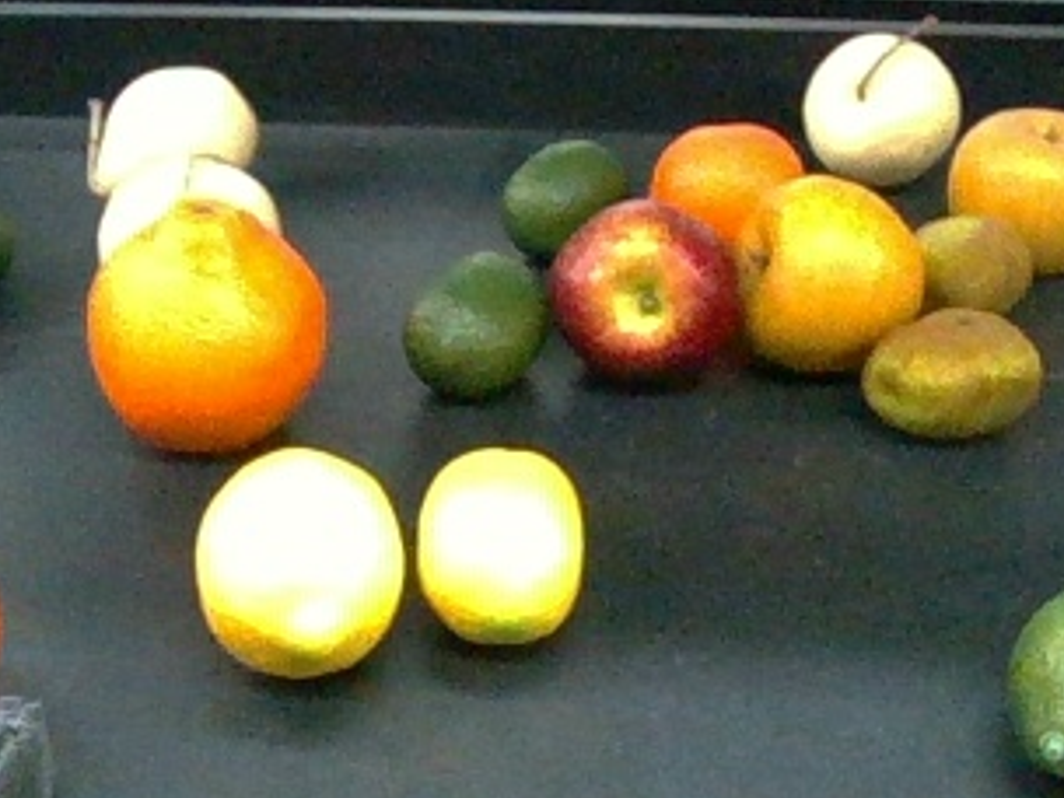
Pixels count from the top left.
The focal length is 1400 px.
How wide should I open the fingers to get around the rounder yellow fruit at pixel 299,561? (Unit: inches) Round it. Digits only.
3
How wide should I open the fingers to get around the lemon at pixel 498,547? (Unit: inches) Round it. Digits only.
2
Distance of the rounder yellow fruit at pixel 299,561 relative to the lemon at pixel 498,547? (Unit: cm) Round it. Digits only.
7
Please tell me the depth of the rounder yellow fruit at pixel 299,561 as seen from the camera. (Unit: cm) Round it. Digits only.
45
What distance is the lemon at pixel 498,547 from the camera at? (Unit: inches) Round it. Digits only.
19
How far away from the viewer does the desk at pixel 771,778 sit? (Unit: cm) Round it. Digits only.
43
